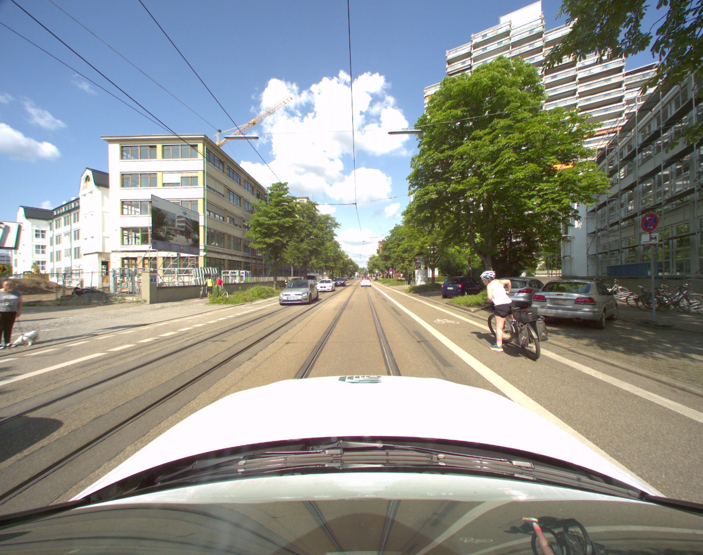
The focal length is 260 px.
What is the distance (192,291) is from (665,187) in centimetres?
3150

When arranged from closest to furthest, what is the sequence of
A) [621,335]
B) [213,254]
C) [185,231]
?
[621,335] → [185,231] → [213,254]

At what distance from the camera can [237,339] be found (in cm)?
649

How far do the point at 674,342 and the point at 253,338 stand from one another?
988cm

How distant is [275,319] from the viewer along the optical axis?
9713 millimetres

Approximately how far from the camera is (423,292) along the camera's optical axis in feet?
82.7

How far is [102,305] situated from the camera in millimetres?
15722

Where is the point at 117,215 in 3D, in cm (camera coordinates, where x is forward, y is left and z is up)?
(3660, 3323, 830)

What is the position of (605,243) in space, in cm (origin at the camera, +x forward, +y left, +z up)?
(2357, -2231, 290)

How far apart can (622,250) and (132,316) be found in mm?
29569

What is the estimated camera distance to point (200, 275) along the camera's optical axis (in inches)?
918

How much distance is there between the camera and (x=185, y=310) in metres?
13.7

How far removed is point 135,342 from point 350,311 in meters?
7.29

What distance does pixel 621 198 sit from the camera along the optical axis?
21106 millimetres

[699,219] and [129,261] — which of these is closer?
[699,219]

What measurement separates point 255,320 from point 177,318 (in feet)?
14.3

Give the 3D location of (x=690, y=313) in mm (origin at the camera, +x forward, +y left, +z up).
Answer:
(10107, -12840, -1441)

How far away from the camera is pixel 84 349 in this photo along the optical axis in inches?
231

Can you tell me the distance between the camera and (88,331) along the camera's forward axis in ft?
27.5

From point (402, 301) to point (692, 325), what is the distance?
36.8 ft

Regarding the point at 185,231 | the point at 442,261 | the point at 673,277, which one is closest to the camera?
the point at 673,277

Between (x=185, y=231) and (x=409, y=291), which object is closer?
(x=185, y=231)

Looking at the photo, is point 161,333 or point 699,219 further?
point 699,219
